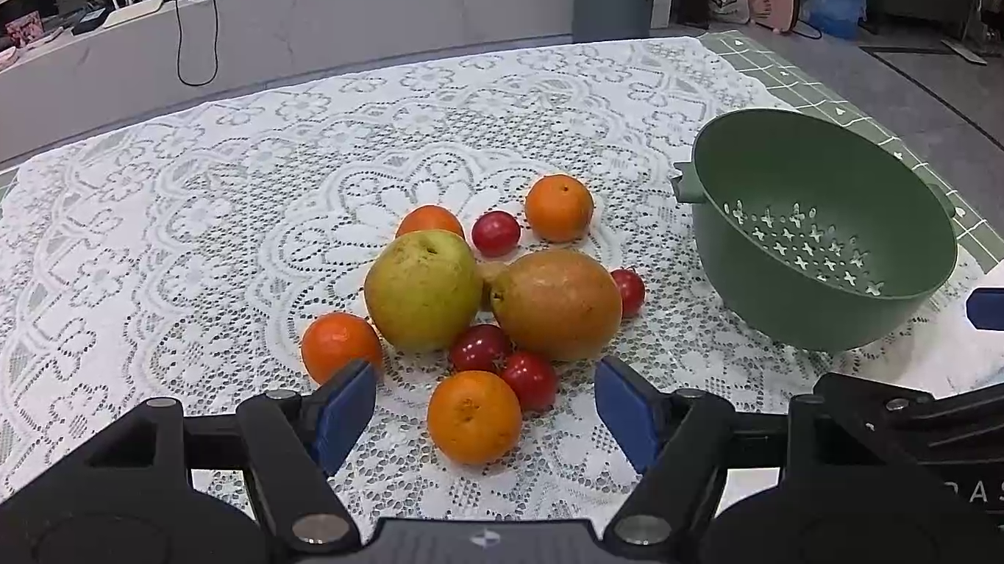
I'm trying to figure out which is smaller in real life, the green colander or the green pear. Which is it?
green pear

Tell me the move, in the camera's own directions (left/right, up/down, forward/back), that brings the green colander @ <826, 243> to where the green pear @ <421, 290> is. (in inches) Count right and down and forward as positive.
[-11.9, 0.9, -4.0]

